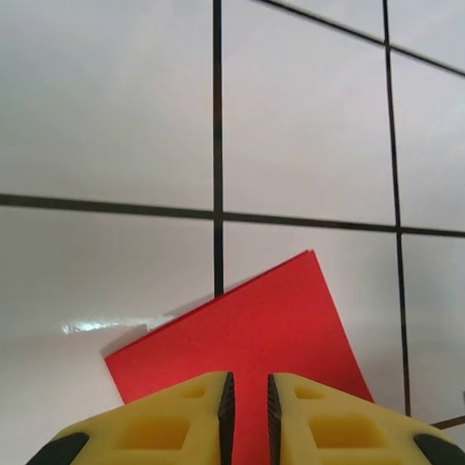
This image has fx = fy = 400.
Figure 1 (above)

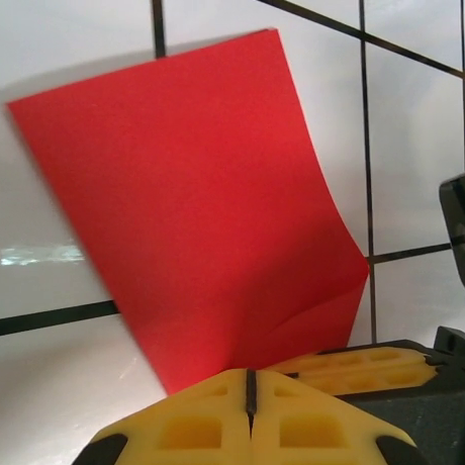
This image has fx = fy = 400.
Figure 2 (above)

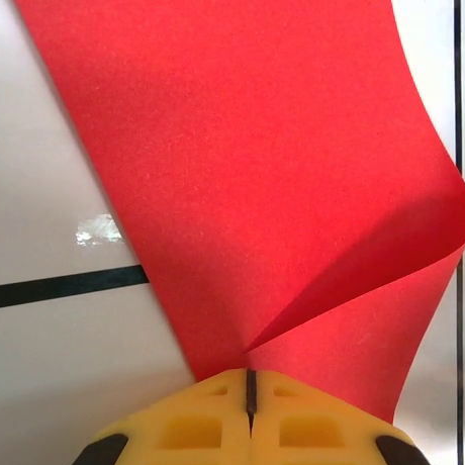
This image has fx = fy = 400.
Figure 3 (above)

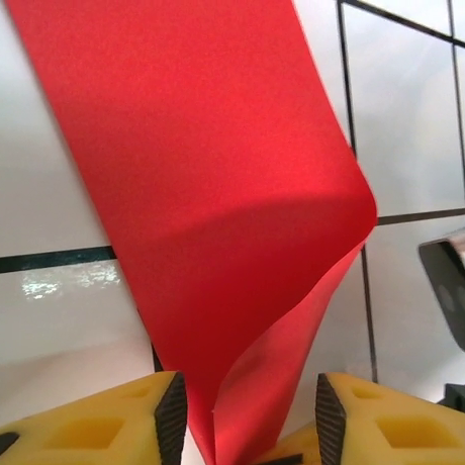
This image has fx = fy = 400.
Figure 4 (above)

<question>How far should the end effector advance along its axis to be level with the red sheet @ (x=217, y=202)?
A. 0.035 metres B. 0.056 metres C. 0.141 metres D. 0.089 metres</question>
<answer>B</answer>
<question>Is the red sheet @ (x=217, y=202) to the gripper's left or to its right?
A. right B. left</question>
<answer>B</answer>
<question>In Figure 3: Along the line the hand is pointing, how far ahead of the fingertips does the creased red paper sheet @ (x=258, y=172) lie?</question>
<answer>0.024 metres</answer>
